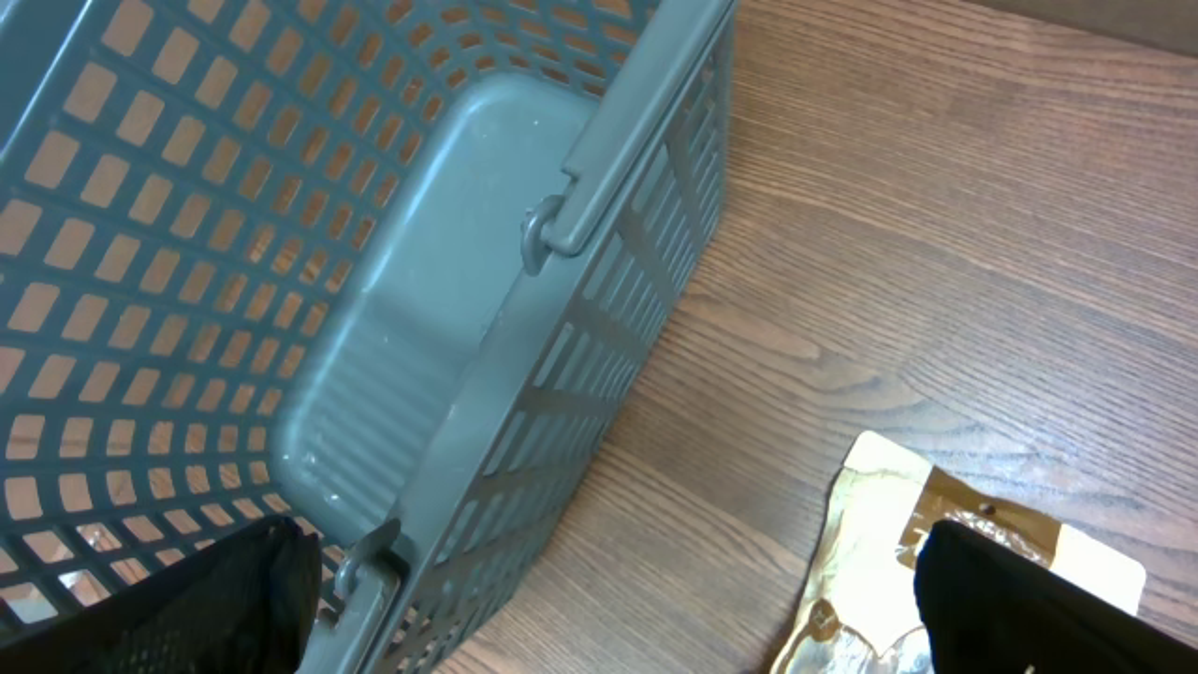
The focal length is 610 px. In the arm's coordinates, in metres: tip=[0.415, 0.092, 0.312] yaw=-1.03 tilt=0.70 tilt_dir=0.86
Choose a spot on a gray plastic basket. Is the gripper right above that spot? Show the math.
Gray plastic basket: pixel (360, 205)
Where the gripper would land: (725, 485)
Error right in the image ≈ -0.248 m
Error up in the image ≈ 0.195 m
Image right, in the arm's axes = (cos(yaw), sin(yaw)) = (cos(-1.03), sin(-1.03)) = (0.515, -0.857)
Image up, in the arm's axes = (-sin(yaw), cos(yaw)) = (0.857, 0.515)
Move = error right · image right + error up · image up = -0.248 · (0.515, -0.857) + 0.195 · (0.857, 0.515) = (0.039, 0.313) m
Target = tip + move = (0.415, 0.092) + (0.039, 0.313) = (0.454, 0.405) m
Distance to move = √(0.039² + 0.313²) = 0.315 m
Lined up (within 0.02 m)? 0.315 ≥ 0.02, so no
